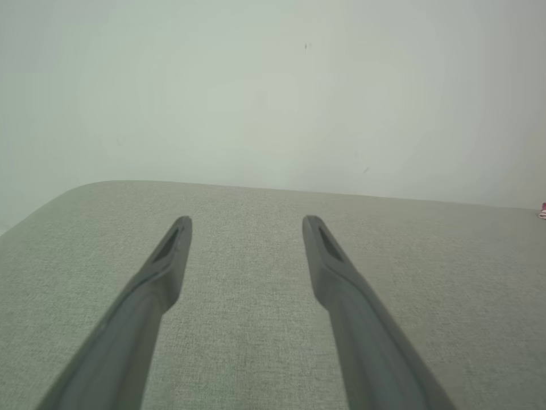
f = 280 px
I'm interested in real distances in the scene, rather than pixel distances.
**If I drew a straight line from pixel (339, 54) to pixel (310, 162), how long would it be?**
That's roughly 0.229 m.

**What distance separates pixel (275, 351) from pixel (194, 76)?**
Approximately 0.558 m.

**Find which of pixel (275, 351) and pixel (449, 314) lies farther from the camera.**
Probably pixel (449, 314).

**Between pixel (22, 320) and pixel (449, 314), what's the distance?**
That's roughly 0.386 m.

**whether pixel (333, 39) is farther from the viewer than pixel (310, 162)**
no

